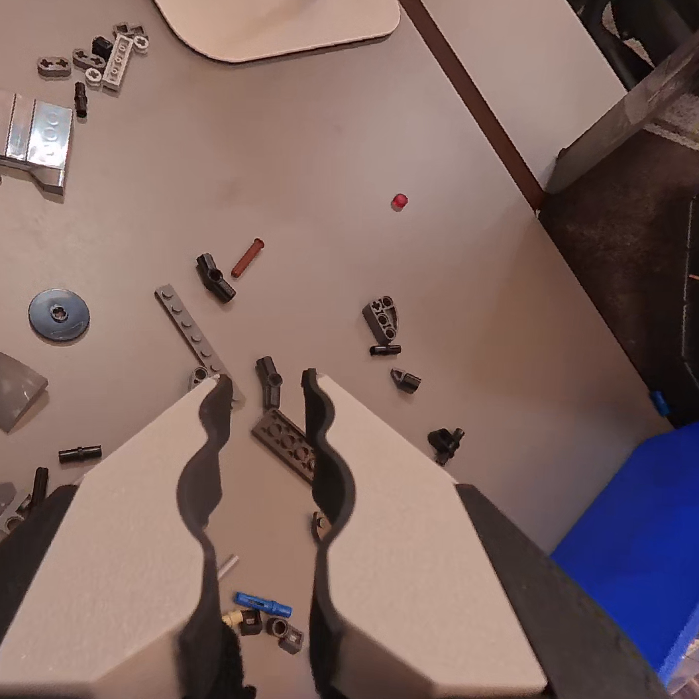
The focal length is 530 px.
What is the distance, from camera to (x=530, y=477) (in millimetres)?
298

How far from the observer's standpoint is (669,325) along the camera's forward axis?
351 mm

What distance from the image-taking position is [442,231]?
1.123 ft

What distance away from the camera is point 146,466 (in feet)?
0.296

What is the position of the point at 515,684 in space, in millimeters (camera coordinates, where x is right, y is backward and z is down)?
(19, -62, 40)

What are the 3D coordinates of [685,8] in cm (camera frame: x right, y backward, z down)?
(54.2, -109.7, -54.9)

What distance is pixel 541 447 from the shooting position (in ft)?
1.019

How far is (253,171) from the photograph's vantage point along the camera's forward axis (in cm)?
29.4

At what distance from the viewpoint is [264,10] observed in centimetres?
34.1

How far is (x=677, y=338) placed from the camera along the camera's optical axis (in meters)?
0.349

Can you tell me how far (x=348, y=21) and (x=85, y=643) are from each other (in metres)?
0.393

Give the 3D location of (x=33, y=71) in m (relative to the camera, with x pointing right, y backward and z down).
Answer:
(-0.152, -0.256, -0.129)

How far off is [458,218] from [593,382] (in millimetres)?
129

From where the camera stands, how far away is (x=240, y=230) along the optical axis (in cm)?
27.5

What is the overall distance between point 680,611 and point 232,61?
32.4 cm
